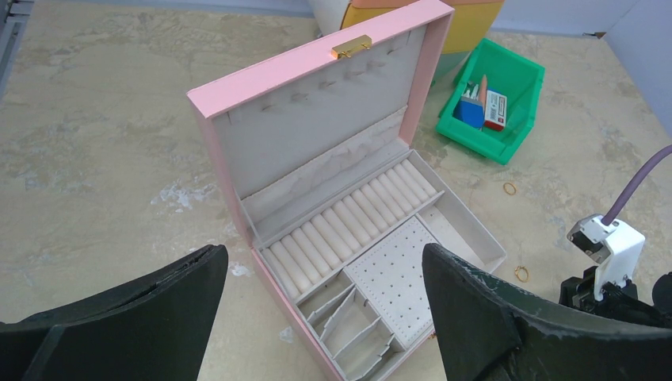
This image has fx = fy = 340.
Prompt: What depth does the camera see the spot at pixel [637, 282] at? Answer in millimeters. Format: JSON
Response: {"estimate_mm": 495}

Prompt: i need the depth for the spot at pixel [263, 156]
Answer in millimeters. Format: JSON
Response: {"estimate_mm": 278}

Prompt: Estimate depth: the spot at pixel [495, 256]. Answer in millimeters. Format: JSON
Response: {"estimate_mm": 390}

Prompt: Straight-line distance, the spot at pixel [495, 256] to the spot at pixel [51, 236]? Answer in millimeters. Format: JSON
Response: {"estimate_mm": 501}

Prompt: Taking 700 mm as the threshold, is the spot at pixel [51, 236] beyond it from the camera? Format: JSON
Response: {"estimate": false}

